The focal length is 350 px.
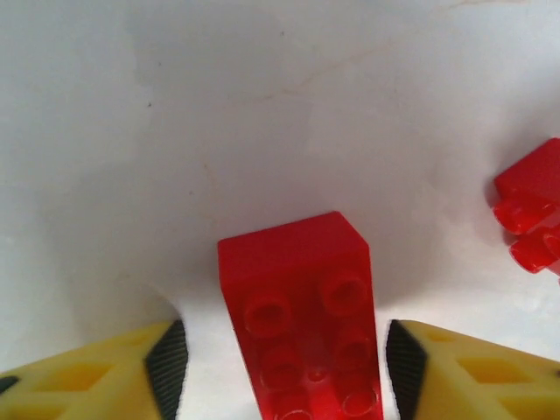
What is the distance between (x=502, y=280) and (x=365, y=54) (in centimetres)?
8.3

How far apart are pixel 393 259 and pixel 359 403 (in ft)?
0.124

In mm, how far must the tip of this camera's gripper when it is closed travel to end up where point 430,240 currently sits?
48

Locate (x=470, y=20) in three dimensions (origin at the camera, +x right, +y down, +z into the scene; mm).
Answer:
(42, -42, 75)

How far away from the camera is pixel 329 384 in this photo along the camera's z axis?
0.081m

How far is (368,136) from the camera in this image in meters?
0.081

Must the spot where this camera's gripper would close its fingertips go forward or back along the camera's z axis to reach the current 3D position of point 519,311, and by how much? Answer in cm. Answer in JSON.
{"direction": "forward", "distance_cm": 2.1}

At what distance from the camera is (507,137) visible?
8.8 cm

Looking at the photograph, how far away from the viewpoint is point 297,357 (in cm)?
7.5

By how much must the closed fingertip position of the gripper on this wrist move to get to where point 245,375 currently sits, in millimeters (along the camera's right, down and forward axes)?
(-12, 14, 8)

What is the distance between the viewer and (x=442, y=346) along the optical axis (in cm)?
7.2

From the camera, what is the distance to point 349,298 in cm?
7.2

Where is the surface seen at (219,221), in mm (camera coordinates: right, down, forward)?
(-14, 3, 81)

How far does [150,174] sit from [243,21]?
0.037 m

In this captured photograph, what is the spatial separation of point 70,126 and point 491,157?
99 millimetres

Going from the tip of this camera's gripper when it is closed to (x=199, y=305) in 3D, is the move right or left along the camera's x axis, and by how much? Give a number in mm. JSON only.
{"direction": "left", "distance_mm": 22}

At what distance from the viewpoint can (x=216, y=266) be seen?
0.281 feet

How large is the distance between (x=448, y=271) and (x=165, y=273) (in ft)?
0.261

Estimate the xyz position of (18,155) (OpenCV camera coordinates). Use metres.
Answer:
(-0.052, -0.011, 0.068)

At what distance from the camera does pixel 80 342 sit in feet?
0.283

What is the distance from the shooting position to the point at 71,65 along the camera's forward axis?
0.209 feet

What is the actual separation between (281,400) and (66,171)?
70 millimetres
